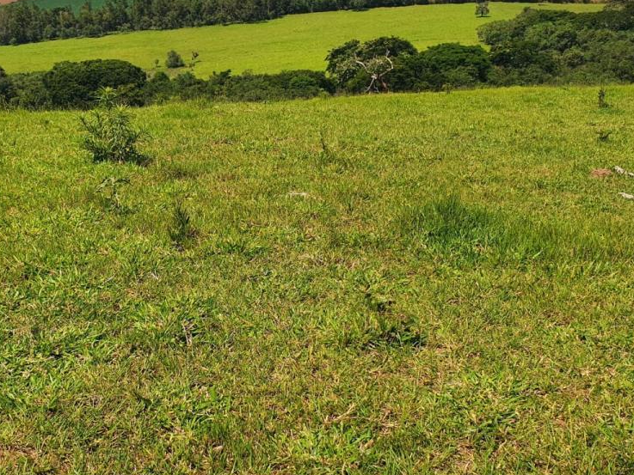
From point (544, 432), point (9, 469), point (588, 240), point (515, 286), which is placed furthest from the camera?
point (588, 240)

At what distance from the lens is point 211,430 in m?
3.20

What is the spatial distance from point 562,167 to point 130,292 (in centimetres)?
828

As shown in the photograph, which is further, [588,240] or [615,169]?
[615,169]

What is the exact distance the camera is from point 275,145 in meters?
11.5

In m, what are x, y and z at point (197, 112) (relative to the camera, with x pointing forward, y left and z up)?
(15.67, 3.57, 3.64)

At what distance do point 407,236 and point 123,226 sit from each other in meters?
3.53

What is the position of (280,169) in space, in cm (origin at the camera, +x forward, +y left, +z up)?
(954, 67, 119)

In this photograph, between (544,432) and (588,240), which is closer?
(544,432)

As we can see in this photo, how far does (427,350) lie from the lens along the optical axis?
13.9 ft

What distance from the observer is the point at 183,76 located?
6154 centimetres

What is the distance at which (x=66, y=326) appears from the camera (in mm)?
4221

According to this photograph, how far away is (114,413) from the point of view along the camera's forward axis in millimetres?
3293

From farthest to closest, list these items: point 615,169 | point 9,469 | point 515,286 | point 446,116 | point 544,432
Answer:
point 446,116, point 615,169, point 515,286, point 544,432, point 9,469

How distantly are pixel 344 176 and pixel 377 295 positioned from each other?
187 inches

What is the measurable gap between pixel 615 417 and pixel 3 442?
3.91 m

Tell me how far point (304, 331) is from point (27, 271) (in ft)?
9.75

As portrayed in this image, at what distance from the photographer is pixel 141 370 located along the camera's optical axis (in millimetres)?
3770

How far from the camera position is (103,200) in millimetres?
7190

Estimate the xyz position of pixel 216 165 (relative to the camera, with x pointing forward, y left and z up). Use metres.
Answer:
(9.66, 1.87, 1.30)

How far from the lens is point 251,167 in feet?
31.6

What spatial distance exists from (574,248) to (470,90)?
19665 millimetres

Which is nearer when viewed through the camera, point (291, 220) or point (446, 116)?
point (291, 220)
